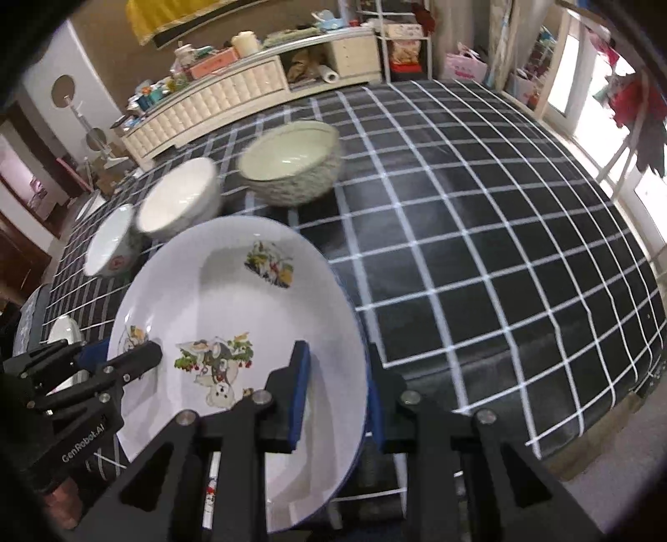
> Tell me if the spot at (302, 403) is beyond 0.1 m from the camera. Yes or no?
no
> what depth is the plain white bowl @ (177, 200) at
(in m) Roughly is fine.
0.26
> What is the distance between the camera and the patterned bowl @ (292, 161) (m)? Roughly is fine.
0.26
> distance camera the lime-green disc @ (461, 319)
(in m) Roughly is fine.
can't see any lime-green disc
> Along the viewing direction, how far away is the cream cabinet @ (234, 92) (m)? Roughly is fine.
1.09
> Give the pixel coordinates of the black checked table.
(480, 250)
